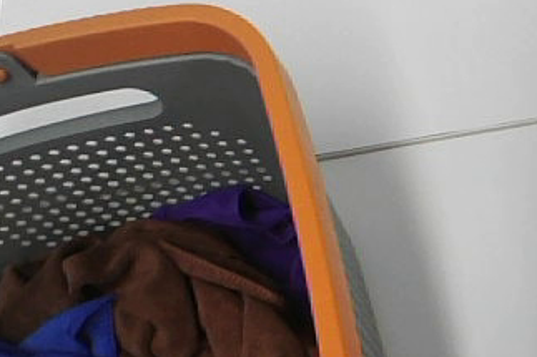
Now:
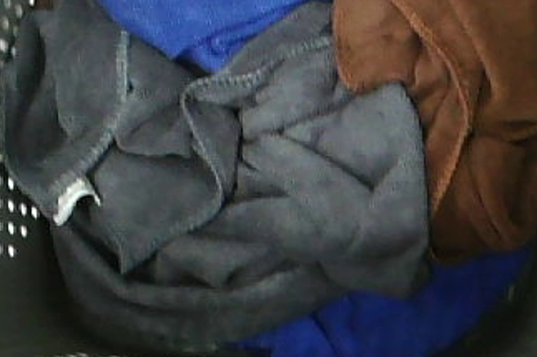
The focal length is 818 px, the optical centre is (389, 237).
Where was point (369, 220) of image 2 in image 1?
out of view
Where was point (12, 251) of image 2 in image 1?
out of view
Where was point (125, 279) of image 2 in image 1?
out of view
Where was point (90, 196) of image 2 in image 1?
out of view
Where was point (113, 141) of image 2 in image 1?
out of view
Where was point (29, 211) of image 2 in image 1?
out of view
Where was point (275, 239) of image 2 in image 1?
out of view
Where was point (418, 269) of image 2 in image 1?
out of view
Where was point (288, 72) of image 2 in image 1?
out of view
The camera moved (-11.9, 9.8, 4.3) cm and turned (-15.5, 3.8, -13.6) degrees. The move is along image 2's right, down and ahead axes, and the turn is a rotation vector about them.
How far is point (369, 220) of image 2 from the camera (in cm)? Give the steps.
Match in image 1: out of view, so can't triangulate
Depth by eye ~ 32.9 cm
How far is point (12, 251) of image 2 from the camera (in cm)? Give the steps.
Match in image 1: out of view, so can't triangulate
Depth by eye ~ 36.5 cm
